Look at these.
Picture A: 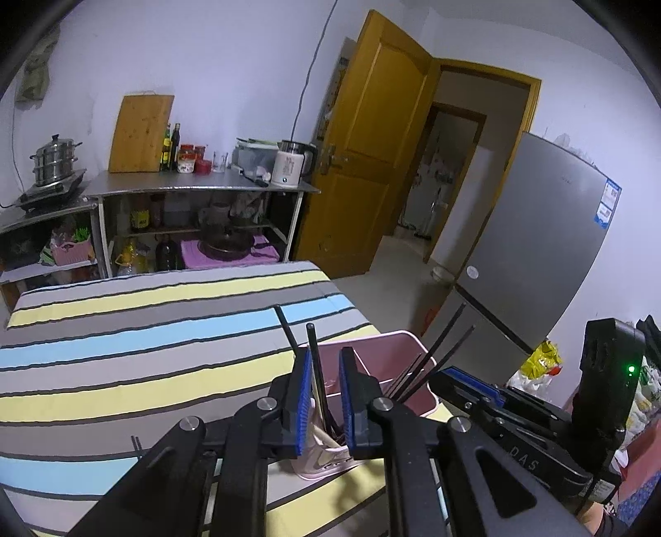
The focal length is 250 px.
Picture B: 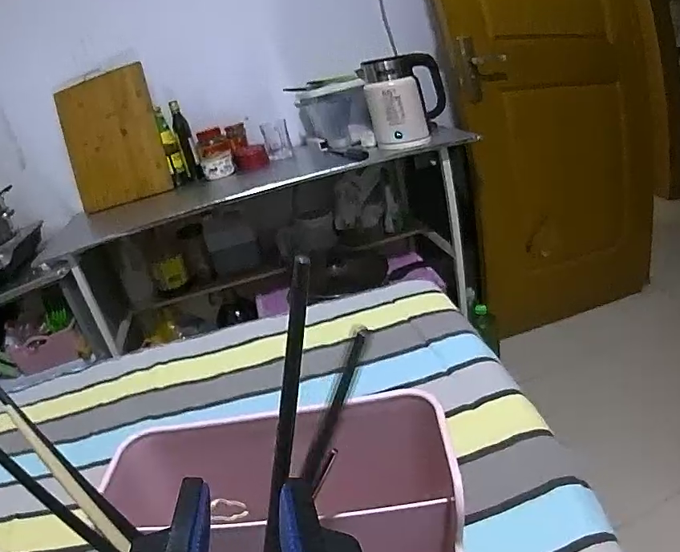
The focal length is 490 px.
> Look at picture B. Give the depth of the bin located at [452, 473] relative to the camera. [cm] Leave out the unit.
16.3
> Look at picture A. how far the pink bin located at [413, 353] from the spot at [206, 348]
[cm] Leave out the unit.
29.3
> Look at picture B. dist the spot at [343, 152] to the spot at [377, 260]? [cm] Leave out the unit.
32.1
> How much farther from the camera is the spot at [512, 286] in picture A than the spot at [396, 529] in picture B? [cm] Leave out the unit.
65.5
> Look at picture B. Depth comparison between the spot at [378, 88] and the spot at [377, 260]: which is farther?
spot at [377, 260]
